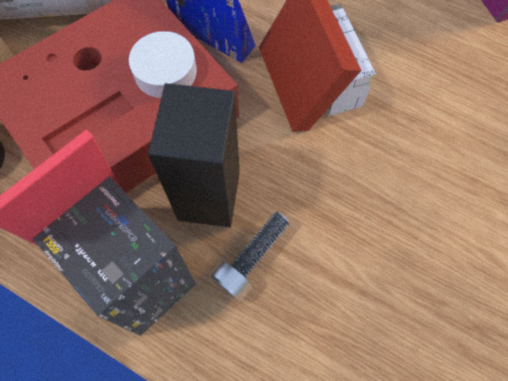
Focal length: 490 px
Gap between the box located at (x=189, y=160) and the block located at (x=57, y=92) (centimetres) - 1.2 cm
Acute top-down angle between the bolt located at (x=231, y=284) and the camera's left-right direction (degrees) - 51°
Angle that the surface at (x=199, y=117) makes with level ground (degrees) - 0°
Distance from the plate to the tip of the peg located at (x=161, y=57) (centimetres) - 1.8 cm
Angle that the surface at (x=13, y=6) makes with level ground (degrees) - 88°
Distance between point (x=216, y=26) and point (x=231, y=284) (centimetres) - 22.3 cm
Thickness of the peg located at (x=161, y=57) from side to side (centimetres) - 4.9 cm
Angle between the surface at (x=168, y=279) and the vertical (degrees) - 0°
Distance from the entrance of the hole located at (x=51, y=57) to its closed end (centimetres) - 0.3 cm
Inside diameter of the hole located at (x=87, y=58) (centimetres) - 2.3 cm
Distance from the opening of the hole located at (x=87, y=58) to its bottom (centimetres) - 2.3 cm
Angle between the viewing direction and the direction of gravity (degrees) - 22°
